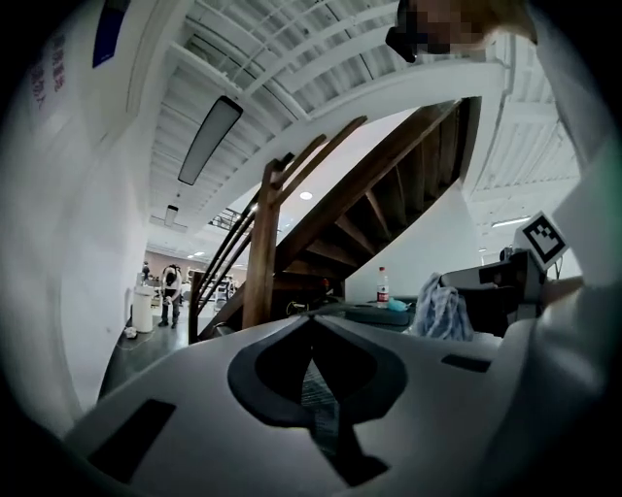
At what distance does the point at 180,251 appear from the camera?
4222mm

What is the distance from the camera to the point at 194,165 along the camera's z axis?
111.7 cm

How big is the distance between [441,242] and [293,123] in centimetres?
204.4

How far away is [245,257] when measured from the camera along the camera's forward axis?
14.891 ft

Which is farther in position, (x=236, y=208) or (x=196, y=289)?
(x=236, y=208)

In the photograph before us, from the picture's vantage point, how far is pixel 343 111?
79.7 cm

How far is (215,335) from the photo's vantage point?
1.206 m

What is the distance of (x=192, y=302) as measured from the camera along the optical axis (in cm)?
202.9

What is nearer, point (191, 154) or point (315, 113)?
point (315, 113)

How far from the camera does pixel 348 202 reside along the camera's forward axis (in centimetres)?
84.3

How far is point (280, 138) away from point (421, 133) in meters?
1.138

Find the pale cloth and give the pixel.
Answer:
(439, 308)

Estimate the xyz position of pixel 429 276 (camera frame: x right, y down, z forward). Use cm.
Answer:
(140.4, 35.4, 141.0)

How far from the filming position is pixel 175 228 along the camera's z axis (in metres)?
3.186

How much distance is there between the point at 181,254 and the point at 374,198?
5.916 m

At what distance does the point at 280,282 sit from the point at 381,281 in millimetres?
931

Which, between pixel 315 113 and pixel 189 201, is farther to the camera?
pixel 189 201

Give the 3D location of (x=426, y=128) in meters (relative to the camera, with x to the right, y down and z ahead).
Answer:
(0.719, -0.717, 0.605)
